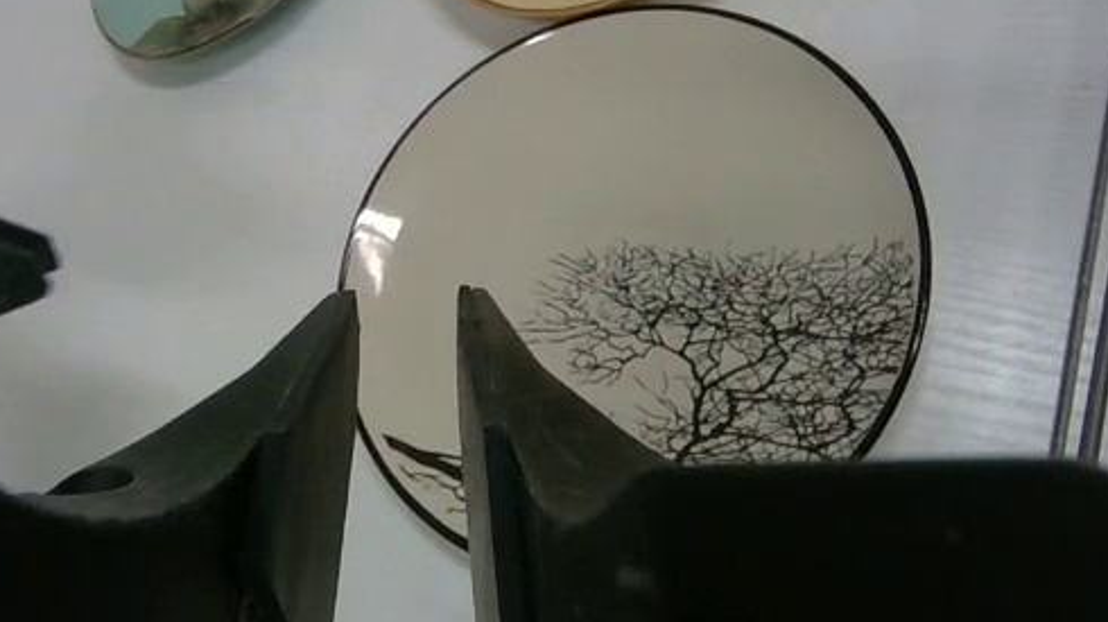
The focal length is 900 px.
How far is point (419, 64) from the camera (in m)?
0.423
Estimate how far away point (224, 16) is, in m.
0.498
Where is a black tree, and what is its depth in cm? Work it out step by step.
Position in the image: (774, 349)
Edge pixels: (568, 353), (908, 351)
Span in pixels = sqrt((908 - 568)^2 + (353 - 351)^2) = 340 px
Physical span ≈ 10.9 cm
Depth = focal length * physical span / span in pixels = 900 * 10.9 / 340 = 28.9 cm
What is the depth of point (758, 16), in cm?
34.6
